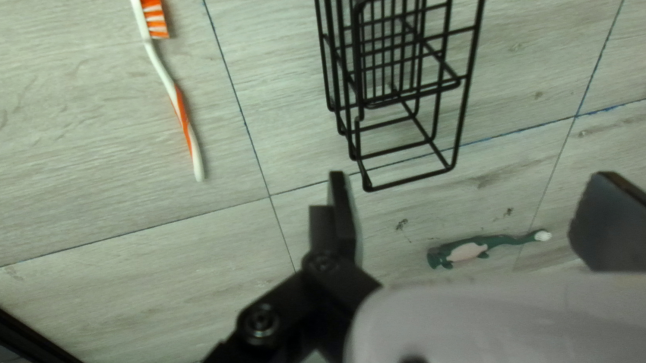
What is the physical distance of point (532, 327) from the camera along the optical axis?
0.245 feet

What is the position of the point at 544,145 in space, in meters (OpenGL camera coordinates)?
(0.227, 0.037, -0.425)

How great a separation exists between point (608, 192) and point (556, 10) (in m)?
0.23

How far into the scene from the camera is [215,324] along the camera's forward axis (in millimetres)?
527

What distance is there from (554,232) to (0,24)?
0.62 meters

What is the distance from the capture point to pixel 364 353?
0.07 m

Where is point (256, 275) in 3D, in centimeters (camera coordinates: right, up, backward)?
(-7.9, -11.1, -47.1)

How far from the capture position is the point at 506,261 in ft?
1.93

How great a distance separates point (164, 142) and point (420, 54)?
0.21 meters

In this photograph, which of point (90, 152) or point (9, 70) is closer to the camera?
point (9, 70)

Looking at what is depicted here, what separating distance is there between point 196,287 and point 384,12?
356 mm

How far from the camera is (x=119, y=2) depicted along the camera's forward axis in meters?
0.24

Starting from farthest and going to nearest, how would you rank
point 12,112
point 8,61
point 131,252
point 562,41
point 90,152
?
1. point 131,252
2. point 562,41
3. point 90,152
4. point 12,112
5. point 8,61

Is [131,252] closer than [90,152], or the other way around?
[90,152]

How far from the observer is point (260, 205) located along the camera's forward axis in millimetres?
390

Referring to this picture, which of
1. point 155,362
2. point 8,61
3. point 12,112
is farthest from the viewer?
point 155,362

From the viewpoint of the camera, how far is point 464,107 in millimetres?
336

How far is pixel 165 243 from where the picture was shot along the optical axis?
15.60 inches

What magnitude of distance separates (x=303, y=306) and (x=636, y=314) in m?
0.07

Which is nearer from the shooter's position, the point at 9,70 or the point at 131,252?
the point at 9,70

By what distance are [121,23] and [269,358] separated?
235mm

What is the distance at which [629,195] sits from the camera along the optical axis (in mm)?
135

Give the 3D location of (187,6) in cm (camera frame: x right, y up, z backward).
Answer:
(-8.5, 10.9, -24.8)
